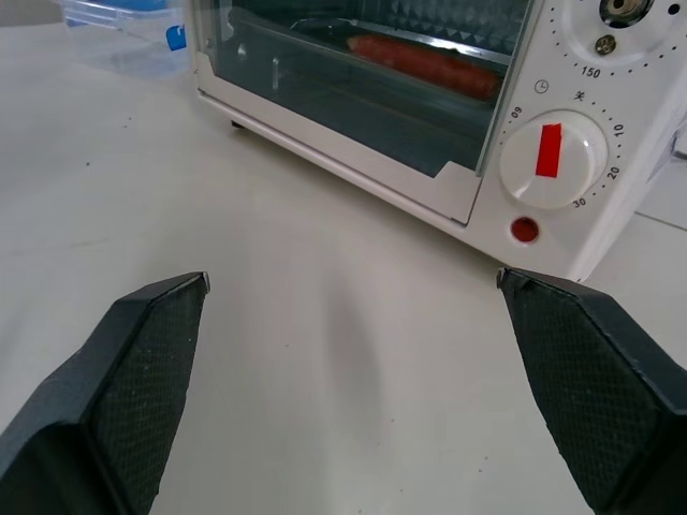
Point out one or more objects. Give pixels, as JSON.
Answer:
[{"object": "red sausage", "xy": [424, 63]}]

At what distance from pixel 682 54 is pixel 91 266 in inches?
10.90

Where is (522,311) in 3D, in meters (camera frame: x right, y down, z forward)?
(0.041, 0.012, 0.094)

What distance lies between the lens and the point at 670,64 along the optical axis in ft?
0.505

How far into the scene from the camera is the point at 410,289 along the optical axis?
232 millimetres

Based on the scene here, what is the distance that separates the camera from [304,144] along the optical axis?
0.292 metres

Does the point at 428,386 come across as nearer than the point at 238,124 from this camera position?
Yes

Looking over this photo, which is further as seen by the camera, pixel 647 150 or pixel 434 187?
pixel 434 187

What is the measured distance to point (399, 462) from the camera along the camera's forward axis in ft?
0.498

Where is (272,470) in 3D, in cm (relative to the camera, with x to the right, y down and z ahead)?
(-2.3, 7.5, 14.8)

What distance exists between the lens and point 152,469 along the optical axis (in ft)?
0.229

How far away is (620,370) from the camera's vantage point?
63 millimetres

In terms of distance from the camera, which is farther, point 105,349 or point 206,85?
point 206,85

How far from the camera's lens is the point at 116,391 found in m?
0.061

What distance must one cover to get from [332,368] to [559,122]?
0.471ft

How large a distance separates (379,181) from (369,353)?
114mm

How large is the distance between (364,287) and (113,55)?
421 mm

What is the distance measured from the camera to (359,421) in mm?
165
